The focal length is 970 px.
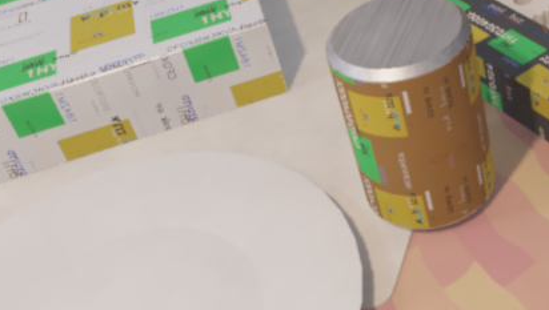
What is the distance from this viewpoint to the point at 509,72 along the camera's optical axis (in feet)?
1.795

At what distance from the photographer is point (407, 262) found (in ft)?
1.677

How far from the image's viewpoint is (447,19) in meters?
0.472

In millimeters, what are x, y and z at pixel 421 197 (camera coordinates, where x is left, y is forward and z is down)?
(-77, 501, 22)

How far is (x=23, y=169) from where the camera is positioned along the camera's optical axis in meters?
0.652

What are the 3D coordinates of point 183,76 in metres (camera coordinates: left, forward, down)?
(0.058, 0.628, -0.050)

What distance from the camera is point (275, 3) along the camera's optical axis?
0.740 meters

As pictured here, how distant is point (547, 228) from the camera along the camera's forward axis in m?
0.502

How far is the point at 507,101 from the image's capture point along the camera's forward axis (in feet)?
1.852

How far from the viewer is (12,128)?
631 mm

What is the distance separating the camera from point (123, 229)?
0.581 metres
